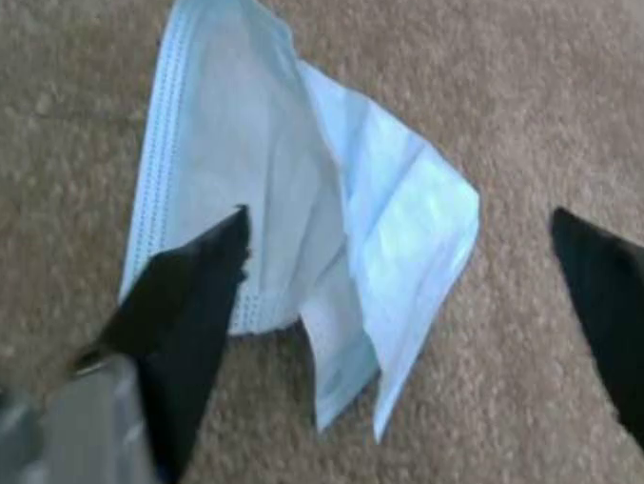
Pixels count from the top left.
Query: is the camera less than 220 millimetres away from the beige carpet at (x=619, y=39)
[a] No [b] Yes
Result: a
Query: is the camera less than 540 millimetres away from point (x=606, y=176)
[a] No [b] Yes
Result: b
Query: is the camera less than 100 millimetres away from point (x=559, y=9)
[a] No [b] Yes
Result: a
